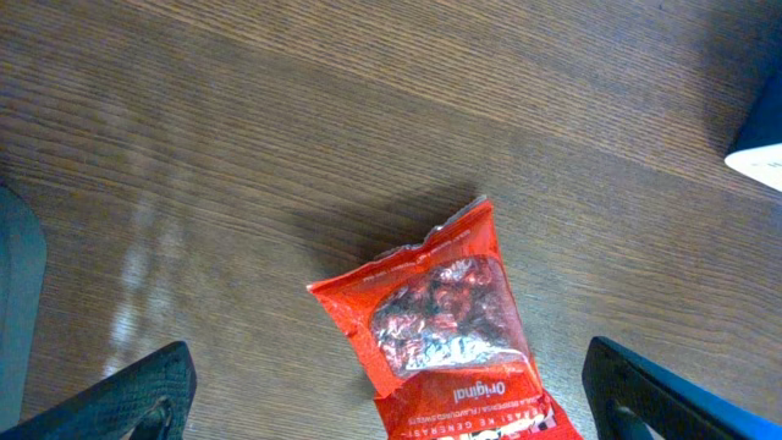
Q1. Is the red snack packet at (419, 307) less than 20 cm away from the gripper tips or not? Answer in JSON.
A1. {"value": true}

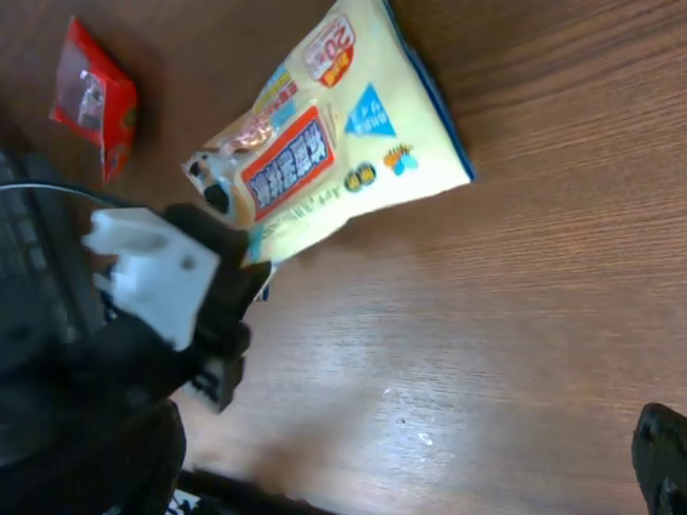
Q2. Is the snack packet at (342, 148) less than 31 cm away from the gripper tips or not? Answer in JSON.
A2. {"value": true}

